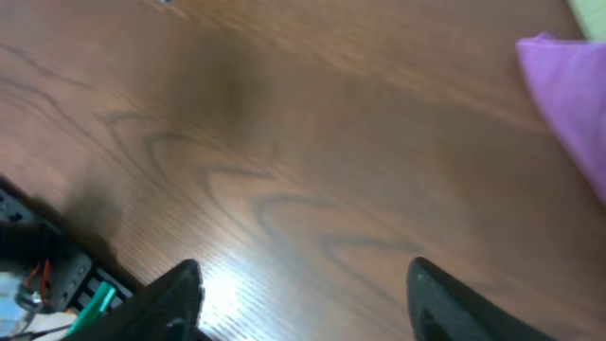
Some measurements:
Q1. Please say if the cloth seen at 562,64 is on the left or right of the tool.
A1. right

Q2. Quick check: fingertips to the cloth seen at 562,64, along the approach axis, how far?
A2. Approx. 11.4 inches.

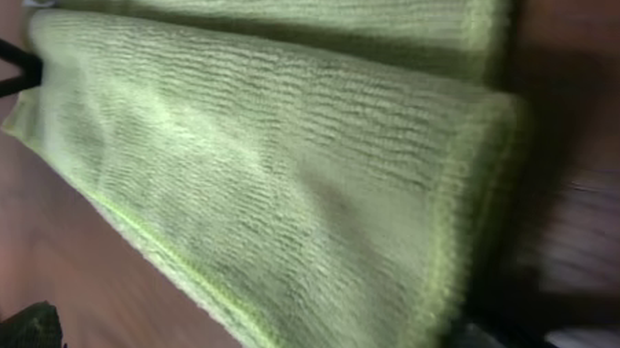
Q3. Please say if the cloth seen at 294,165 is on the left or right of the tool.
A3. right

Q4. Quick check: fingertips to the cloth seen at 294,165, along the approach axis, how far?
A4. Approx. 1.3 inches.

